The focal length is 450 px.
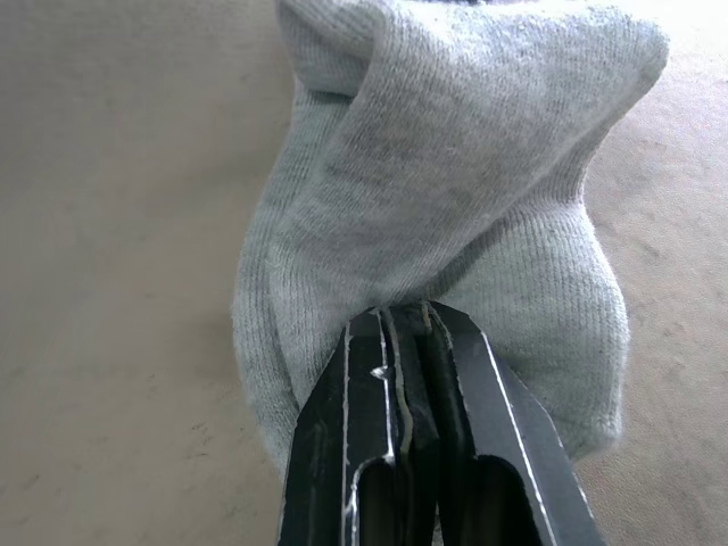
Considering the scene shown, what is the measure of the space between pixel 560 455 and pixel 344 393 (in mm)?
32

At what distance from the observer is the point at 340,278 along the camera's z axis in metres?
0.094

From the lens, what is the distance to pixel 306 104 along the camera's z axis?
101 mm

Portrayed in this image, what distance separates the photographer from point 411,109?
7.4cm

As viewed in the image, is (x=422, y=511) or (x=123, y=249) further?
(x=123, y=249)

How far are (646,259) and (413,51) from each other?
0.069 meters

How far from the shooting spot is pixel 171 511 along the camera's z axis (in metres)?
0.081

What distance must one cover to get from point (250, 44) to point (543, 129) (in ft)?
0.312

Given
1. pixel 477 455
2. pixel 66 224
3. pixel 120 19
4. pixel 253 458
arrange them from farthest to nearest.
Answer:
pixel 120 19 > pixel 66 224 > pixel 253 458 > pixel 477 455

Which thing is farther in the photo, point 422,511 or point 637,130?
point 637,130

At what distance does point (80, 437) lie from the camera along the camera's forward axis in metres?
0.087

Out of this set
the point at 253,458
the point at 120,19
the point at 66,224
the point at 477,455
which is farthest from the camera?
the point at 120,19

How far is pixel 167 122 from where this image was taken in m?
0.120

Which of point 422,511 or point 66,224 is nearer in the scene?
point 422,511

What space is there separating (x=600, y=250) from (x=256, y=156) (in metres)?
0.083

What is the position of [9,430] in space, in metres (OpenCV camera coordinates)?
(-0.071, 0.032, 0.088)

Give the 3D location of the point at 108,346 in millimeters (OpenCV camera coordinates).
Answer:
(-55, 16, 94)

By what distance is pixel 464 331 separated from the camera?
84mm

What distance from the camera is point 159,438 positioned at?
87mm

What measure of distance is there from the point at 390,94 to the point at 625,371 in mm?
69

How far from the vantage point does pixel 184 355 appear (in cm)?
9.2

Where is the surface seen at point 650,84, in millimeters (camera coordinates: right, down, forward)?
(64, -42, 97)

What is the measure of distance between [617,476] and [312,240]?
73 mm
